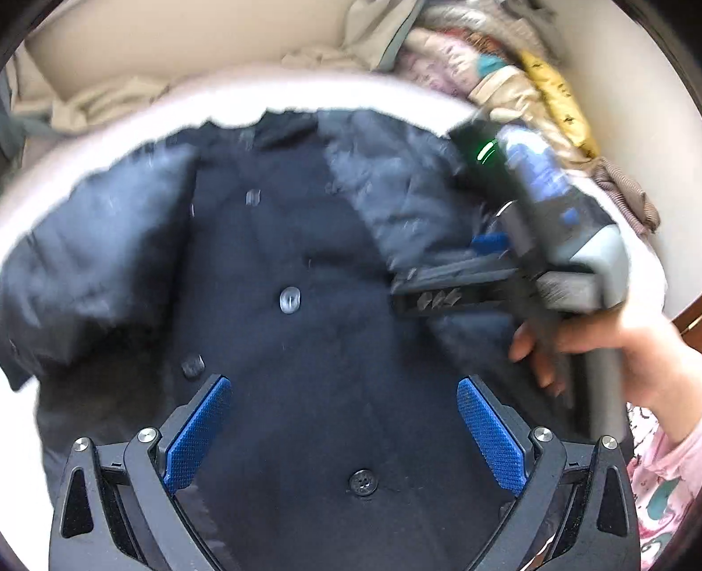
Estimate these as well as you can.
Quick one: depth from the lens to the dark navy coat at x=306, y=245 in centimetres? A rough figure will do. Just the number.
21
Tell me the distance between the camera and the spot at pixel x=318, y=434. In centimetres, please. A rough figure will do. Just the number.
13
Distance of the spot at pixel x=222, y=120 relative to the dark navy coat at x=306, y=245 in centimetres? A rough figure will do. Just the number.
35
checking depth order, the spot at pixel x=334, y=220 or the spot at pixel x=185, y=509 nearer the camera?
spot at pixel x=185, y=509
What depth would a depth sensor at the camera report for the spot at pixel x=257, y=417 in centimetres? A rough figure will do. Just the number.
13
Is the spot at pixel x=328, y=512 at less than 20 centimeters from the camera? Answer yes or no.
yes
